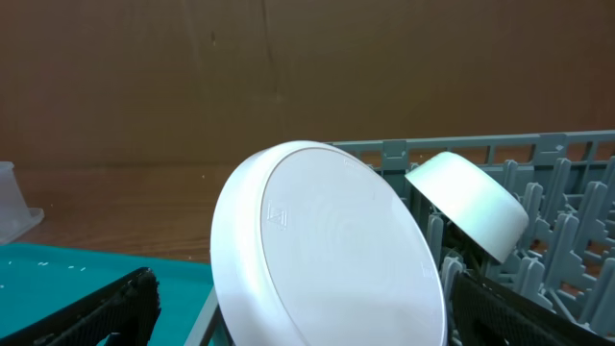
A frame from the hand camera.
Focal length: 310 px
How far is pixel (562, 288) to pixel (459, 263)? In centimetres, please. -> Around 16.6 cm
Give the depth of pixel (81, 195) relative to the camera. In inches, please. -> Around 23.4 in
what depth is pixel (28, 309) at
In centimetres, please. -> Around 33.7 cm
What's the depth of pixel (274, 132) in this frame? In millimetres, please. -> Around 630 mm
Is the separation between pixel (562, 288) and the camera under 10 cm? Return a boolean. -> False
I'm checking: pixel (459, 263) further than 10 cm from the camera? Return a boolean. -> True
